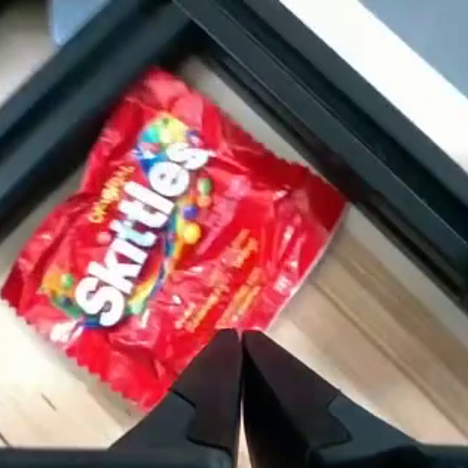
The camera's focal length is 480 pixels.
**Question:** I'm about to grab the red packet. How wide is it? Round it.
**Answer:** ~6 cm

